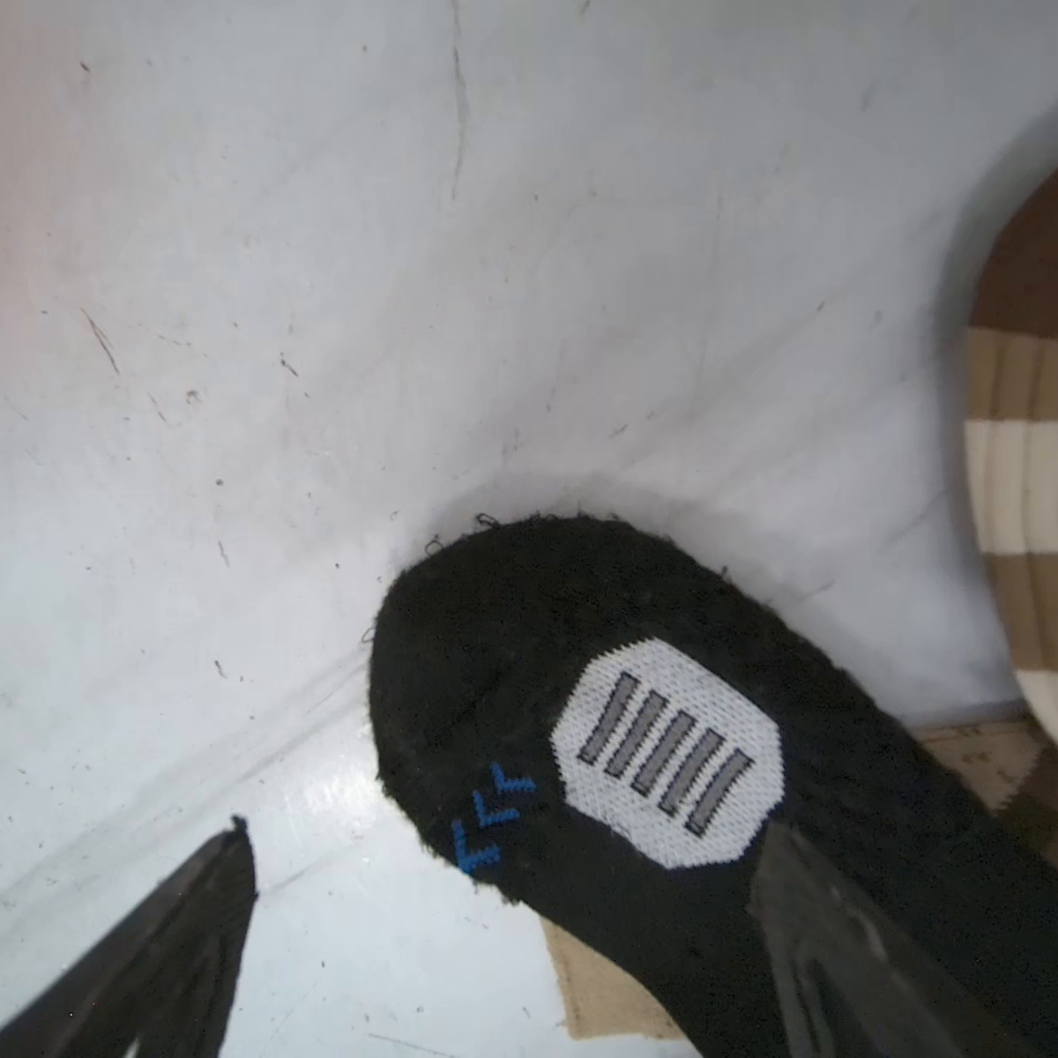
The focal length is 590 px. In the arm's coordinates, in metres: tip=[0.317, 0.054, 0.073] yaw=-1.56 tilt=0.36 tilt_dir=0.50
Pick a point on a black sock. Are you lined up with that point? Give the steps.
Black sock: at (647, 732)
Spot straight below the gripper: (542, 738)
Error right in the picture ≈ 0.024 m
Error up in the picture ≈ 0.001 m
Picture right, in the arm's axes = (cos(yaw), sin(yaw)) = (cos(-1.56), sin(-1.56)) = (0.011, -1.000)
Picture up, in the arm's axes = (-sin(yaw), cos(yaw)) = (1.000, 0.011)
Move = error right * picture right + error up * picture up = 0.024 * (0.011, -1.000) + 0.001 * (1.000, 0.011) = (0.001, -0.024) m
Goal = tip + move = (0.317, 0.054) + (0.001, -0.024) = (0.318, 0.030) m
Distance to move = sqrt(0.001^2 + (-0.024)^2) = 0.024 m
Lined up (within 0.02 m)? 0.024 >= 0.02, so no
